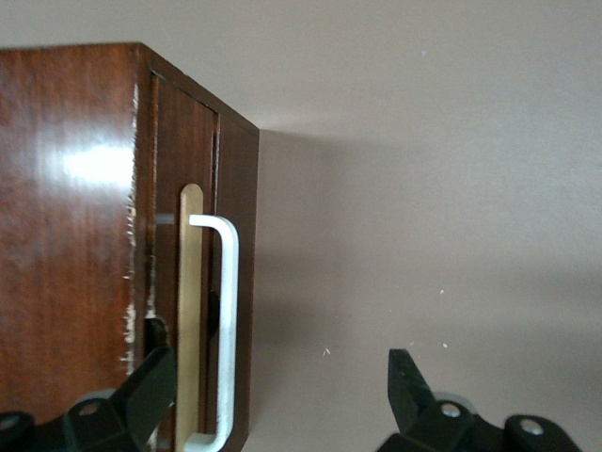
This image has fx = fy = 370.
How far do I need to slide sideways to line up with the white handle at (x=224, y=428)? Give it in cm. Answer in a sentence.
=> In the left-right direction, the white handle at (x=224, y=428) is displaced from the claw by 4.4 centimetres to the left.
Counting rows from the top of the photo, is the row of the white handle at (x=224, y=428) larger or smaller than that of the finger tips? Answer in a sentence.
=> The row number is larger for the white handle at (x=224, y=428).
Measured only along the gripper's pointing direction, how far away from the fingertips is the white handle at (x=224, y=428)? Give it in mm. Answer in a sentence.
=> The remaining forward travel before the fingers are even with the white handle at (x=224, y=428) is 75 millimetres.
